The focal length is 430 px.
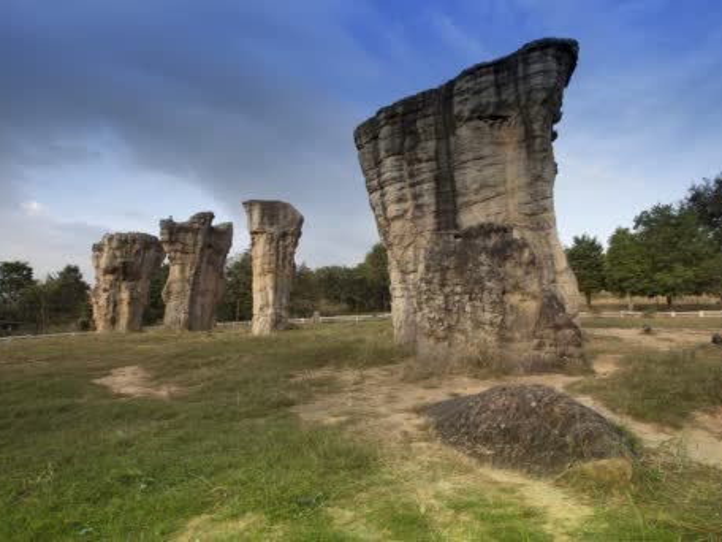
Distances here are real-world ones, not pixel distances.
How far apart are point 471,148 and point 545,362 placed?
7346 millimetres

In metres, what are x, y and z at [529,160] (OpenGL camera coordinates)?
(5.11, 3.33, -12.72)

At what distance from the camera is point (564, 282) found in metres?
11.8

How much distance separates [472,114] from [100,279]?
26.4 meters

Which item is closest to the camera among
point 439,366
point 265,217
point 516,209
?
point 439,366

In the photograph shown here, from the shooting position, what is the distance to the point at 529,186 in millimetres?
12703

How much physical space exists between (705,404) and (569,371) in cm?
300

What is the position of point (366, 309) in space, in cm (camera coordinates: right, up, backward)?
(76, -435, -4867)

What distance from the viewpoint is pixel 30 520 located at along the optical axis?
3.62 m

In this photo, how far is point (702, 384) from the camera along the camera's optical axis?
658cm

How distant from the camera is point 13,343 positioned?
22.2 metres

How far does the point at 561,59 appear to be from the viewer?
11989mm

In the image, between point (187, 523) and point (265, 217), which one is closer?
point (187, 523)

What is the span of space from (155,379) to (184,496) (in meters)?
7.97

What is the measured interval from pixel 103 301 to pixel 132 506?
29202 mm

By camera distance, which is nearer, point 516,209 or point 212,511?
point 212,511

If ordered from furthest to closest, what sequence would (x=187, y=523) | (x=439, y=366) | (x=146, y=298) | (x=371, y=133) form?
(x=146, y=298) > (x=371, y=133) > (x=439, y=366) > (x=187, y=523)

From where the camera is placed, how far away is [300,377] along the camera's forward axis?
10040 mm

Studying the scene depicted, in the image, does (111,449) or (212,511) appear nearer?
(212,511)

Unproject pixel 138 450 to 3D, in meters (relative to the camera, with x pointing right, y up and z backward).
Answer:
(-2.52, -2.05, -5.13)

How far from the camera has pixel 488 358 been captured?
939cm

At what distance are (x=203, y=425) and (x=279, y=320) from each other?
16.5 meters

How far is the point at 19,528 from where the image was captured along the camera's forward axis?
11.6 ft
